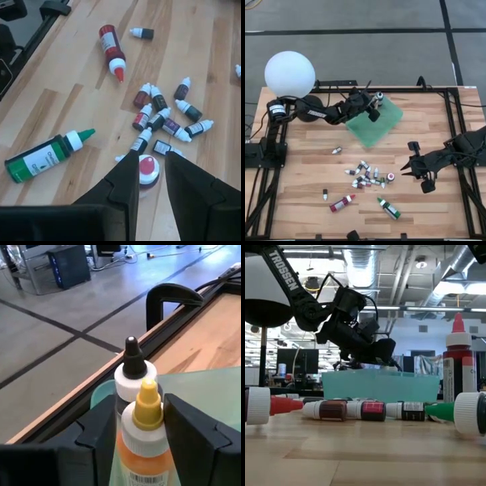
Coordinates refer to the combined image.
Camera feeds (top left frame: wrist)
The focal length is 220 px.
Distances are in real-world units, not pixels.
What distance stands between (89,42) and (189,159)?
28.5 centimetres

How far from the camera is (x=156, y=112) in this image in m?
0.35

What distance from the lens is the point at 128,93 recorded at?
372 mm

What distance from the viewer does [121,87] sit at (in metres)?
0.38

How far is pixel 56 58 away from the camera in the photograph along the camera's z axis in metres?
0.40

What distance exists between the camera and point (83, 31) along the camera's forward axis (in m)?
0.44

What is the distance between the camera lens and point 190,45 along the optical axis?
0.44 metres

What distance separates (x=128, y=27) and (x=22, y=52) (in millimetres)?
213

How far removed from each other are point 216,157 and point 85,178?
197 millimetres

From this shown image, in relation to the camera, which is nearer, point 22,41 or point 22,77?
point 22,77

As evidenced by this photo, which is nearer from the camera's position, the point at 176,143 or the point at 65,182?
the point at 65,182

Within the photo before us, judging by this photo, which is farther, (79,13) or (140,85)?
(79,13)

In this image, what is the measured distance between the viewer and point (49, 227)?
0.04 m

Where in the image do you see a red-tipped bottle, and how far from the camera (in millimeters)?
[146,167], 208 millimeters

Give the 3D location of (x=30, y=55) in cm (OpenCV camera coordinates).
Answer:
(-16.3, -11.8, 40.2)

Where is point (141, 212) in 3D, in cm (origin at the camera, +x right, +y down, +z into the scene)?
(2.8, 12.0, 28.2)

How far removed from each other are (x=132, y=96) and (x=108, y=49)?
89 millimetres

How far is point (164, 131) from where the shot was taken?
339 mm
